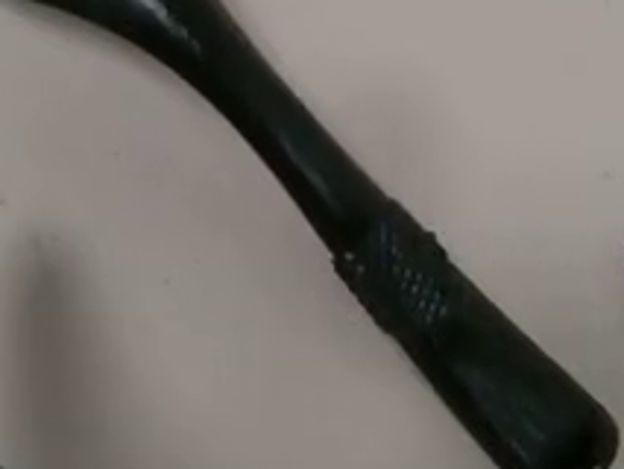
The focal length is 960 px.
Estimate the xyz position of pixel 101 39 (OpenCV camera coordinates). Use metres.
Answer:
(-0.039, -0.036, 0.171)

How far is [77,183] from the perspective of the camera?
16.6 centimetres

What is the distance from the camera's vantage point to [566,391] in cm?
16.1

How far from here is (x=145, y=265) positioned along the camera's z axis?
164mm

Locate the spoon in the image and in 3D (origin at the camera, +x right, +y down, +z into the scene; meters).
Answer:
[241, 127], at (-0.012, -0.017, 0.153)

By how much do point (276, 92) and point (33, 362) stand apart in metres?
0.06

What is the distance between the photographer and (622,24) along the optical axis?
187 millimetres

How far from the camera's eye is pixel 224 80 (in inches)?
5.91

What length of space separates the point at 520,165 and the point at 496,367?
1.59 inches

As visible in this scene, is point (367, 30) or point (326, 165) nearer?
point (326, 165)

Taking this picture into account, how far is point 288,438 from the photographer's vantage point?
162 millimetres

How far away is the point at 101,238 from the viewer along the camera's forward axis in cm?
16.4

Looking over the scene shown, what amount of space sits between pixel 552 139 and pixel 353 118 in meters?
0.04

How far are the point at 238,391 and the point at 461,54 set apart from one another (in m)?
0.07

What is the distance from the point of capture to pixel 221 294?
6.50 inches

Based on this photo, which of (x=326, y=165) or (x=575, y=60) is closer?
(x=326, y=165)

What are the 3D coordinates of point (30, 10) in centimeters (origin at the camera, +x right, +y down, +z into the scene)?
(-5.2, -4.1, 17.1)
